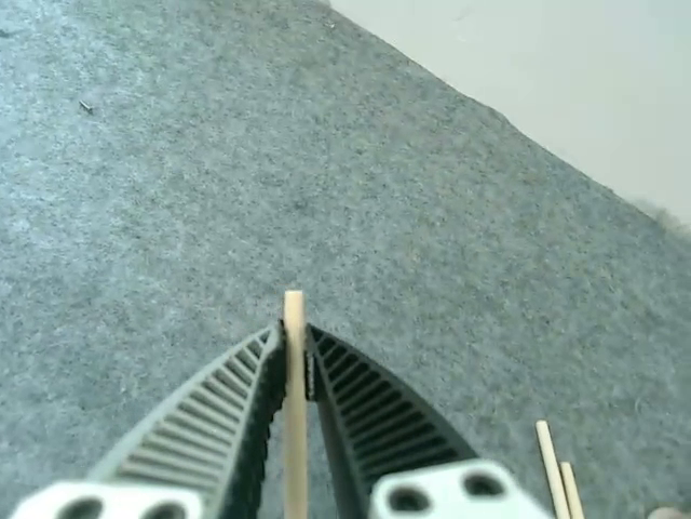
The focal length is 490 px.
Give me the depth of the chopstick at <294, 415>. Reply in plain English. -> That's 131 millimeters.
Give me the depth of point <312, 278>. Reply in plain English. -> That's 260 millimeters.
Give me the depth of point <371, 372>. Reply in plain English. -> That's 106 millimeters.
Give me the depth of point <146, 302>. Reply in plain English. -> That's 226 millimeters.
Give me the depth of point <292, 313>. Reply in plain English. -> That's 138 millimeters.
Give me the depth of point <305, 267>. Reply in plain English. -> That's 261 millimeters.
